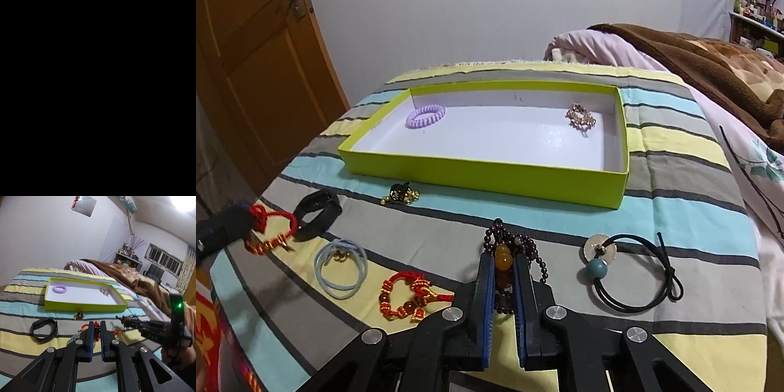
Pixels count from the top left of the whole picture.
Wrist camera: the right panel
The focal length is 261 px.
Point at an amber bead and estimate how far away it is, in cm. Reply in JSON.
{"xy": [503, 258], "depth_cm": 12.0}
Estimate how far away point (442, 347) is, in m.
0.064
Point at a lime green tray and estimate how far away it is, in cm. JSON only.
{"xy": [485, 176], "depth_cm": 19.2}
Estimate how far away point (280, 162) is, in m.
1.058
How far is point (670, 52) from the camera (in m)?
0.449
